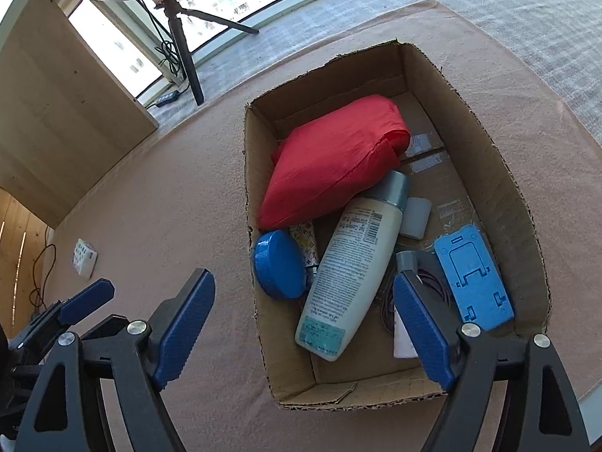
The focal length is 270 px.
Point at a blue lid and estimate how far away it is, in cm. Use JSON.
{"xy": [280, 268], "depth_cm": 17.1}
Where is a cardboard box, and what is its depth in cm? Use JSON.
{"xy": [452, 161], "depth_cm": 20.1}
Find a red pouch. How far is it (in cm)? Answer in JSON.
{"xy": [341, 153], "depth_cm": 17.1}
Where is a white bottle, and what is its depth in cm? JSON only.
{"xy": [354, 263], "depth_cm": 17.1}
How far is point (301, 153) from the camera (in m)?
0.19
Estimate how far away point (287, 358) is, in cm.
15.7
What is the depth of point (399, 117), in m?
0.17
